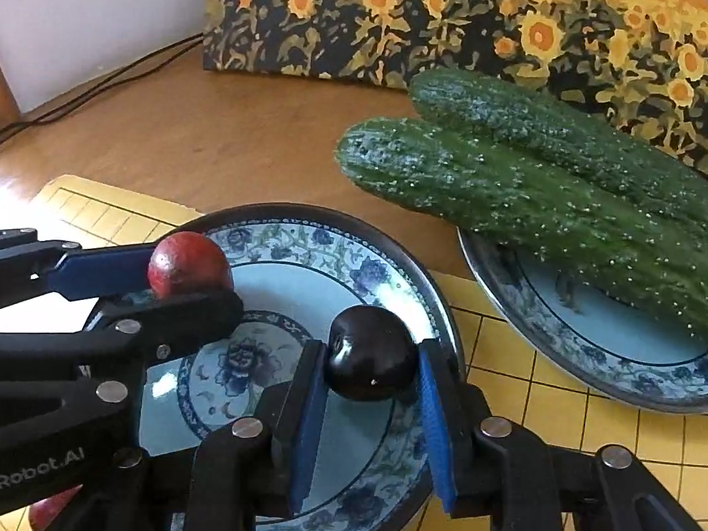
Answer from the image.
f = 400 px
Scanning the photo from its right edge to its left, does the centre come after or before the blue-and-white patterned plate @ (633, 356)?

after

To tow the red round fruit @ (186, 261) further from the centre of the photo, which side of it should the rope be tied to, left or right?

left

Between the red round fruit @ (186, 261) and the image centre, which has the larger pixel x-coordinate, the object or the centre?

the centre

